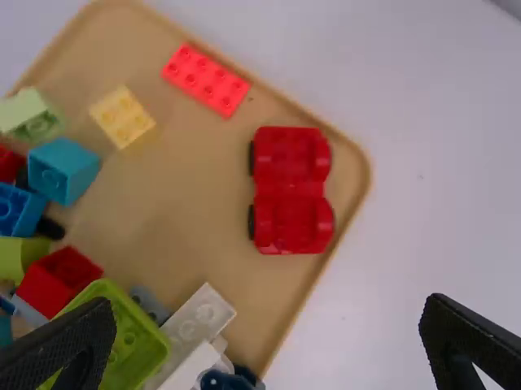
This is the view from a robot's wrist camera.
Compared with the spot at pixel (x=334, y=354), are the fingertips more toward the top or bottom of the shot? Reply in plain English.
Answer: The fingertips are nearer the top of the shot than the spot at pixel (x=334, y=354).
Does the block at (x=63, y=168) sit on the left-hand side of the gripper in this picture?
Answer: Yes
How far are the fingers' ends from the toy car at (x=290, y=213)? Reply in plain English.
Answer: Measured from the fingertips, the toy car at (x=290, y=213) is 139 mm away.
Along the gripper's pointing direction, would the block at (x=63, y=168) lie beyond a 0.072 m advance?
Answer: Yes
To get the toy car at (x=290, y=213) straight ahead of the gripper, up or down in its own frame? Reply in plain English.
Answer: In the gripper frame, pointing straight at the toy car at (x=290, y=213) requires the gripper to move down.
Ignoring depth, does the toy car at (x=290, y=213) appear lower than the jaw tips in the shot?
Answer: No.
